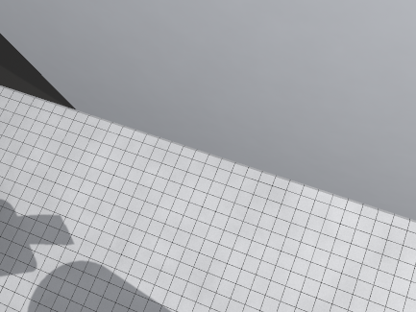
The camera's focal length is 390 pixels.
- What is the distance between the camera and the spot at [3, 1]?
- 83.7 cm
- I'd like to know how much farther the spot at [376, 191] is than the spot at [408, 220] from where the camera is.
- 73.7 cm
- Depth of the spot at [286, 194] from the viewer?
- 26.0 cm
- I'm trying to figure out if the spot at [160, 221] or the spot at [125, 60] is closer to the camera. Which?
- The spot at [160, 221]
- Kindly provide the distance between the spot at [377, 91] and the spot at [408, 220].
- 41.7 cm
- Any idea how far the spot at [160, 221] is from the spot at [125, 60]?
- 65.8 cm
